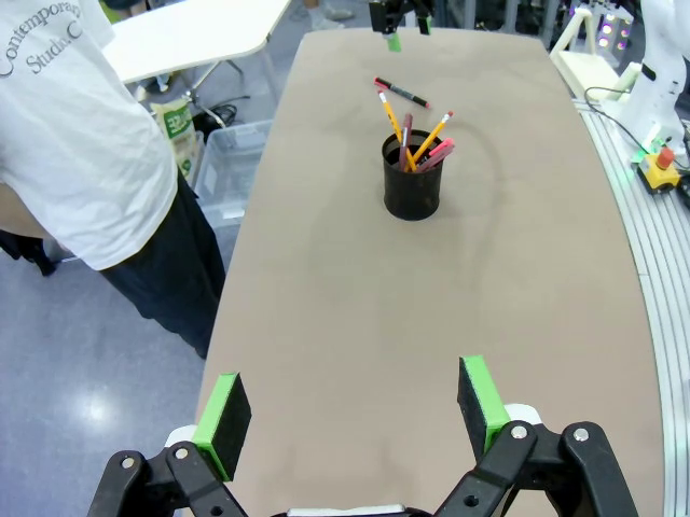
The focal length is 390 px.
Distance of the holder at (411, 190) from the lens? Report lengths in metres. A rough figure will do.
0.50
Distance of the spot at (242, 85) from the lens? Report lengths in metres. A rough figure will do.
2.39
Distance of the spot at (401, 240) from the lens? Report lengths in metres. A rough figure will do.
0.54
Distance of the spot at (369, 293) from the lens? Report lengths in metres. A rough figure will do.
0.50
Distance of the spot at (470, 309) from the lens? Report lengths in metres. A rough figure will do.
0.48
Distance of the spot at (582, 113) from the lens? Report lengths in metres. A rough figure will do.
0.85
